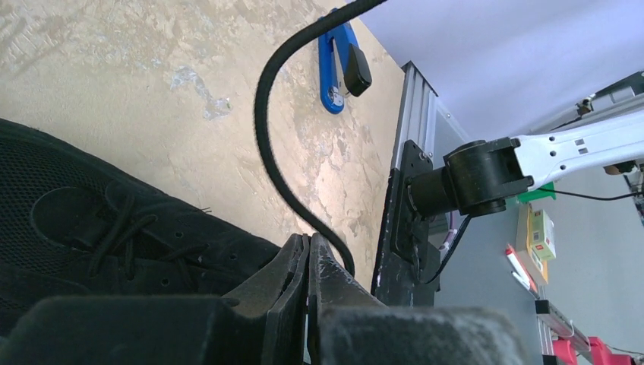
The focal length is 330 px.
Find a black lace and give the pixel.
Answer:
[262, 129]

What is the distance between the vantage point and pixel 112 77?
0.246 metres

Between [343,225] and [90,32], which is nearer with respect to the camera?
[90,32]

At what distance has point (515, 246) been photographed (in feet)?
2.378

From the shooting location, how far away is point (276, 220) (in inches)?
12.32

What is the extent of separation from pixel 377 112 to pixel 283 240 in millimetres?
283

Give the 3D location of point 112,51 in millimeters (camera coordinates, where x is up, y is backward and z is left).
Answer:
(105, -252, 167)

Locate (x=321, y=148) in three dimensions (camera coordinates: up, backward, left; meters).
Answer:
(0.044, -0.389, 0.006)

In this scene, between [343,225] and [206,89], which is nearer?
[206,89]

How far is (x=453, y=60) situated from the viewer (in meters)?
0.607

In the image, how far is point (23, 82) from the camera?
20.7cm

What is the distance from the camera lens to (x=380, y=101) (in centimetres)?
52.2

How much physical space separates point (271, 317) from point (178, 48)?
0.306 meters

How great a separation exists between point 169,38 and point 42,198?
0.663 ft

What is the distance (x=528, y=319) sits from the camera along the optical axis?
653mm

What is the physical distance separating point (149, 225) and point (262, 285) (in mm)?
107

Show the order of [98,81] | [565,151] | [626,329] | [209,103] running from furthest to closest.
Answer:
[626,329] → [565,151] → [209,103] → [98,81]

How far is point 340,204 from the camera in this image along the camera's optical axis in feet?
1.256
